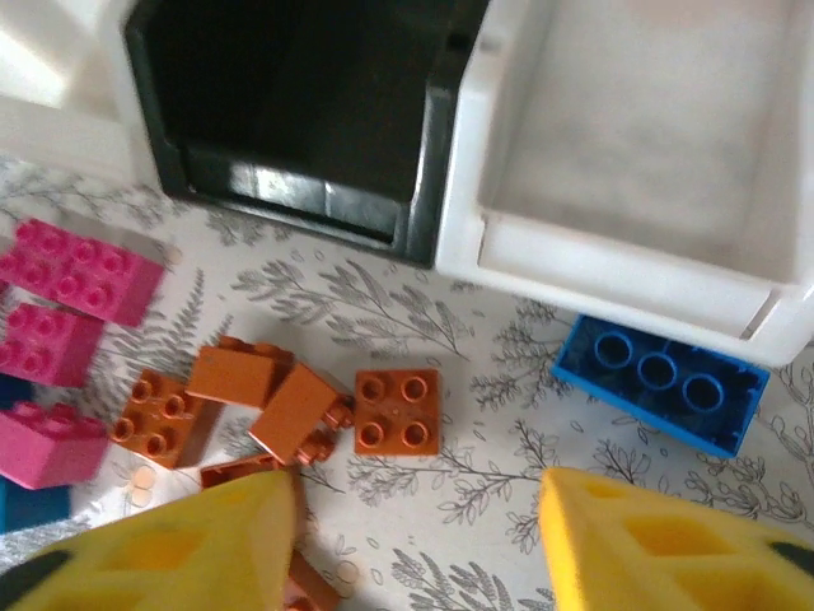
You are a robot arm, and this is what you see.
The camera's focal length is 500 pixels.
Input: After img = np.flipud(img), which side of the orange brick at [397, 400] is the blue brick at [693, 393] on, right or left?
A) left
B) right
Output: B
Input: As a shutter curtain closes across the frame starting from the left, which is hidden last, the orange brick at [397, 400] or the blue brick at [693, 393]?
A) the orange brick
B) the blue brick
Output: B
